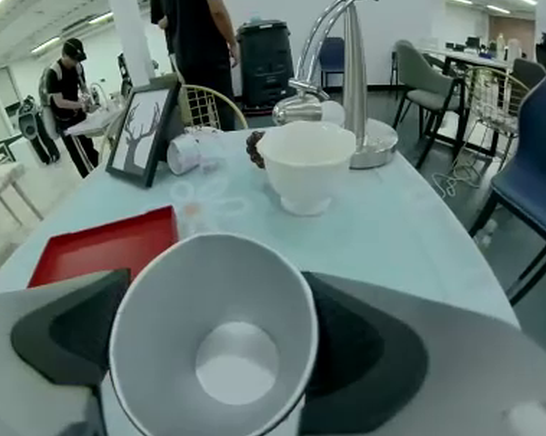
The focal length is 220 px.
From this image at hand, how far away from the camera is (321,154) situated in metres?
0.234

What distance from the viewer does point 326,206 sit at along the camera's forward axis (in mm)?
275

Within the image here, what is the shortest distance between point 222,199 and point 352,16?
0.321 metres

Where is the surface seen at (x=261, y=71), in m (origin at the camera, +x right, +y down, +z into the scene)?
(-0.054, -1.530, 1.973)

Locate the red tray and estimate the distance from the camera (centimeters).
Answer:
(108, 243), 23.1 centimeters

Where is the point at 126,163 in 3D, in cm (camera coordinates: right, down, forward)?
(-27.5, -9.6, 33.9)

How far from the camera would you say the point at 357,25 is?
9.31 inches

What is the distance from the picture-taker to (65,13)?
1633 millimetres

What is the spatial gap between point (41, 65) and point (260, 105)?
5.346 metres

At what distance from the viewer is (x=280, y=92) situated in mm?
2151

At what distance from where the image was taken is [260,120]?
216.2 centimetres

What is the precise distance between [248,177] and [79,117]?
2.193 metres

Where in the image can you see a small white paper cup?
(212, 341)

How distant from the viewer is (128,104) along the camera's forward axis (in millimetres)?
350

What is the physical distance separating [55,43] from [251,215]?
5.974 m

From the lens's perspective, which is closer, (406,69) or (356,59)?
(356,59)

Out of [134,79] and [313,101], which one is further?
[134,79]

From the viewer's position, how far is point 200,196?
0.308 meters

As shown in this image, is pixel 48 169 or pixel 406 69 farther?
pixel 48 169

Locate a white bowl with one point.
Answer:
[304, 163]
